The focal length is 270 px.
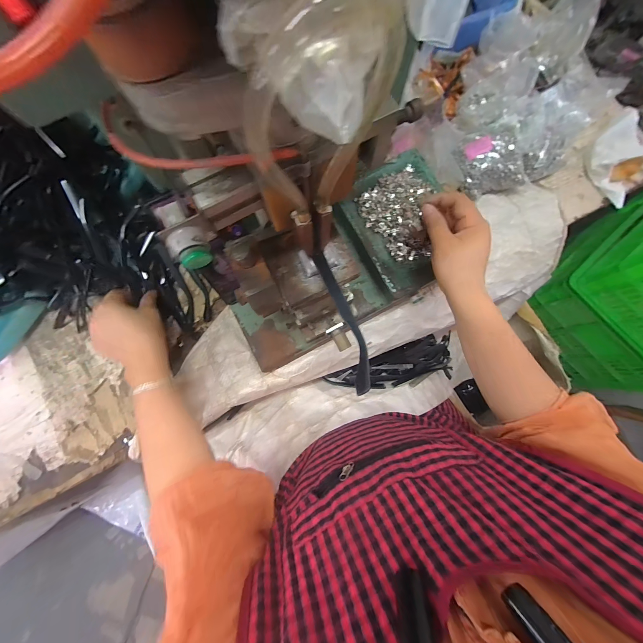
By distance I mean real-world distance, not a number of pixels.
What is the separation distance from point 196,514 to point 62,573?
176.9 centimetres

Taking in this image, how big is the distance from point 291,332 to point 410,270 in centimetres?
20.4

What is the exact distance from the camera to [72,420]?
1.438 feet

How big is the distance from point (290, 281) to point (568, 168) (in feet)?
2.834

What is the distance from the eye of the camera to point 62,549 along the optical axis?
1279mm

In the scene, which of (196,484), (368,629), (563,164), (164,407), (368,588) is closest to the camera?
(368,629)

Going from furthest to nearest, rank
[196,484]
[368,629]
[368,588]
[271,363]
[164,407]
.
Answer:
[271,363], [164,407], [196,484], [368,588], [368,629]

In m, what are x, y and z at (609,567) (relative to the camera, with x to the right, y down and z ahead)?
(0.183, 0.156, 0.172)

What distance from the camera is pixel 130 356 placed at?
1.192 feet

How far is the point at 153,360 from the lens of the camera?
369 millimetres

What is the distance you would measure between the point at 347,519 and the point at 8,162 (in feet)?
2.049

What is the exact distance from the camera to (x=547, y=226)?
1.820 feet

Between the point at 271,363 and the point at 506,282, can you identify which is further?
the point at 506,282

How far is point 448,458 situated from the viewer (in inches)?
10.99

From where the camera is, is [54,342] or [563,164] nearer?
[54,342]

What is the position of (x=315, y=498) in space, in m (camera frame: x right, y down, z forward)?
(-0.006, 0.186, 0.284)

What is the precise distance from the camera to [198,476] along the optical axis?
0.299 meters

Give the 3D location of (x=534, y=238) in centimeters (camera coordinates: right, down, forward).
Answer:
(42.2, -16.4, 53.7)

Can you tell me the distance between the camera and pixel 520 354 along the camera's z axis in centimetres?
32.6

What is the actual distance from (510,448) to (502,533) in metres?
0.110

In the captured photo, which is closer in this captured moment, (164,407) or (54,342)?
(164,407)

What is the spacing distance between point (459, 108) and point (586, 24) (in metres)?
0.459

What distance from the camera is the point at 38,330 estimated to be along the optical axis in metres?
0.469
